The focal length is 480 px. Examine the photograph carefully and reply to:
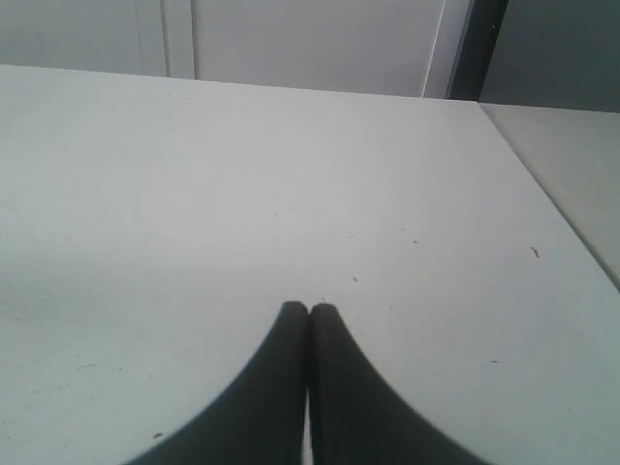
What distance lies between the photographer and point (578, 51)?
2.955 feet

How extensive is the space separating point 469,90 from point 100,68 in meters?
0.855

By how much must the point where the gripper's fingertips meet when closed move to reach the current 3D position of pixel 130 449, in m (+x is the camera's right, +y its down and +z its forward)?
(-0.095, 0.095, 0.137)

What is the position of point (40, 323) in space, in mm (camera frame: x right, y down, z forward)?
(-178, 73, 320)

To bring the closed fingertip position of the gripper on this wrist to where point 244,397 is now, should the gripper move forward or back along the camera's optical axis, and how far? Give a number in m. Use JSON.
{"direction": "back", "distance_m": 0.045}

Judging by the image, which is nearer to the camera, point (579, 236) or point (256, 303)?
point (256, 303)

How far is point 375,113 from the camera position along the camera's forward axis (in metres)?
0.645

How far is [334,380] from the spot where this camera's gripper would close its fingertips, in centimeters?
3.9

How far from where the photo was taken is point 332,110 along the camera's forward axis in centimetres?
64.3

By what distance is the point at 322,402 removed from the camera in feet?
0.258

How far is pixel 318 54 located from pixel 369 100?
46.7cm

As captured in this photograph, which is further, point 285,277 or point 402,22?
point 402,22

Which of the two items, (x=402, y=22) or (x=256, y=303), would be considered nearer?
(x=256, y=303)

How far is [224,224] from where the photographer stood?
16.60 inches

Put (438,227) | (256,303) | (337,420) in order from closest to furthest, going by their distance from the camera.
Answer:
1. (337,420)
2. (256,303)
3. (438,227)

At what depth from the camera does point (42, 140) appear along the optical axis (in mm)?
514

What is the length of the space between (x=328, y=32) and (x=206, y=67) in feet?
0.971

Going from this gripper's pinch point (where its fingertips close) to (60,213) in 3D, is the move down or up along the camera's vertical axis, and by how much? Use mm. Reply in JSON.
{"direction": "up", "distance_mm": 31}

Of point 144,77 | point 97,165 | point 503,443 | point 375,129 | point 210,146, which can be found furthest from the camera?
point 144,77

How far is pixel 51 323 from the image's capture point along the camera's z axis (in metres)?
0.321

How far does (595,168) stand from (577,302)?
0.267 m

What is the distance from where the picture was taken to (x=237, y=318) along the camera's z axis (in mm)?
336

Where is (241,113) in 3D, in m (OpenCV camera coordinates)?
(-0.086, -0.127, 0.611)

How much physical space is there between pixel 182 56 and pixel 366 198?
31.78 inches

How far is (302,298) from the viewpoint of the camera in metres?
0.356

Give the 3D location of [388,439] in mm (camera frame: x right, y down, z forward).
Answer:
(11, 30, 64)

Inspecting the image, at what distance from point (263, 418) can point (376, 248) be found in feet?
1.142
